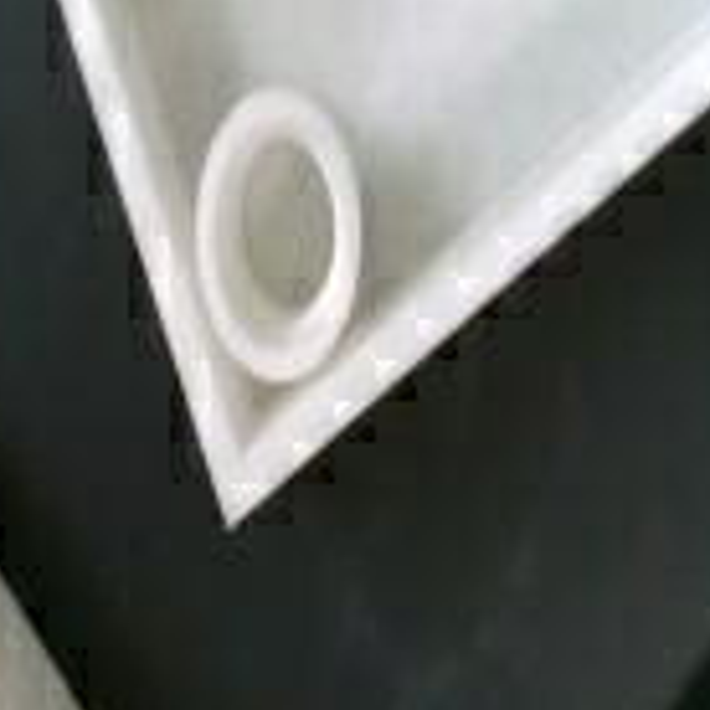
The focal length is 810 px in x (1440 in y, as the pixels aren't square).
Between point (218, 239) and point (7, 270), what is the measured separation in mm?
57

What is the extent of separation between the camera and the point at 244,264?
0.181 m

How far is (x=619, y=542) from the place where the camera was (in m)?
0.193

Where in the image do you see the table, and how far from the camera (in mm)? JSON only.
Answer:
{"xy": [429, 640], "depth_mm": 196}

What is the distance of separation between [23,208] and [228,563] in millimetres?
66

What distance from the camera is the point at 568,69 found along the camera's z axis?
184mm

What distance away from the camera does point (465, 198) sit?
0.187 m

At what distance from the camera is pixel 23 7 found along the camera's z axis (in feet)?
0.599

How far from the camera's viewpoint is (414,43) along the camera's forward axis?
0.184 meters

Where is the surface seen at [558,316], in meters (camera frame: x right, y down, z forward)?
(0.047, -0.005, 0.188)

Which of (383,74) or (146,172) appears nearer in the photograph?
(146,172)

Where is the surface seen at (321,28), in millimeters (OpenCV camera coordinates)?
(-7, -41, 184)

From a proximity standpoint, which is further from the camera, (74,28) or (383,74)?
(383,74)

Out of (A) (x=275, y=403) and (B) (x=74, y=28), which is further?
(A) (x=275, y=403)

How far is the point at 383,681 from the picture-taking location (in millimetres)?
197

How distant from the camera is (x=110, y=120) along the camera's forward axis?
0.525 ft

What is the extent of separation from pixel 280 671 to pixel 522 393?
0.227ft

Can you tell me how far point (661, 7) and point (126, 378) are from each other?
0.130m
